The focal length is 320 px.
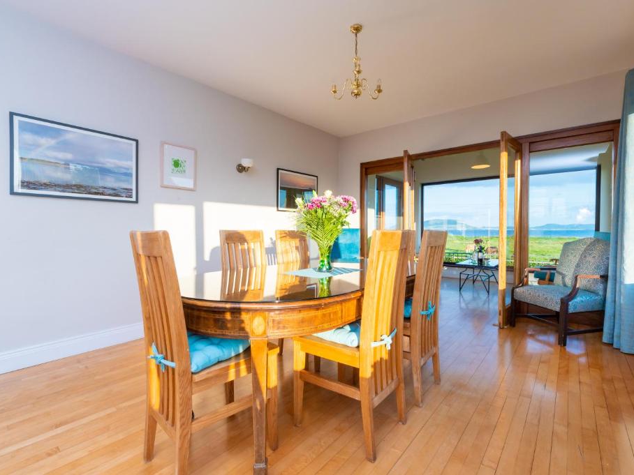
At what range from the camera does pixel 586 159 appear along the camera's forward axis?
356 cm

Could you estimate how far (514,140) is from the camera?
3.67 meters

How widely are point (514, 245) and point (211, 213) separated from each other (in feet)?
11.8

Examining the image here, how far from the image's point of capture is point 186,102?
3.55 meters

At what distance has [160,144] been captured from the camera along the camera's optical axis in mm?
3353

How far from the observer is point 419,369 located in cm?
195

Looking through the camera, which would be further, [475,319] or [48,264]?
[475,319]

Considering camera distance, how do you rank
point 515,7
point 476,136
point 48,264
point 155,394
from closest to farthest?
point 155,394 < point 515,7 < point 48,264 < point 476,136

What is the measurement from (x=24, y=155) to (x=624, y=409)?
176 inches

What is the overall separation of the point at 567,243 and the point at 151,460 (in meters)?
4.46

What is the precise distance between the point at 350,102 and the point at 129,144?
2597 mm

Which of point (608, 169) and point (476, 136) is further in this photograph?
point (476, 136)

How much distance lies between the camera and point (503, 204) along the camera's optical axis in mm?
3534

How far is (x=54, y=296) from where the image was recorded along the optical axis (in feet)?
9.01

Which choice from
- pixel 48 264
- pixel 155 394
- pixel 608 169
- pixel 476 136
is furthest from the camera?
pixel 476 136

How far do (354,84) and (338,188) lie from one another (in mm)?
3249

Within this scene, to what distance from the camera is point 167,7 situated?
7.85ft

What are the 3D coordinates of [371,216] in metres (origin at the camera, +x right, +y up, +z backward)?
(0.93, 0.36, -5.40)

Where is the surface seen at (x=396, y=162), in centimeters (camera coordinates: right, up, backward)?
(126, 119, -498)

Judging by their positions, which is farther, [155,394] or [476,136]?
[476,136]

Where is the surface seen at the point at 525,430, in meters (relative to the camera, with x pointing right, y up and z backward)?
(1.13, -1.04, -1.69)

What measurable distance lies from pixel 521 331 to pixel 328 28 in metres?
3.49

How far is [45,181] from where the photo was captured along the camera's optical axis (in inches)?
105
